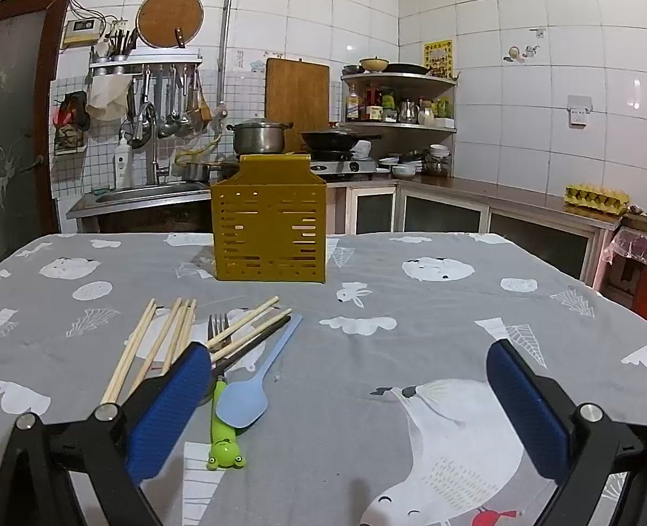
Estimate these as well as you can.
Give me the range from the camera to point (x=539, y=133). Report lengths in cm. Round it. 145
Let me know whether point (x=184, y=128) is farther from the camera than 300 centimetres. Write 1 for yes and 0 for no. 0
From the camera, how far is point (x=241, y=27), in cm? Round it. 150
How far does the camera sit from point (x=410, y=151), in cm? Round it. 219
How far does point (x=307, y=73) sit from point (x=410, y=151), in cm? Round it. 90
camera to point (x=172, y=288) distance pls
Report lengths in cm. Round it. 41
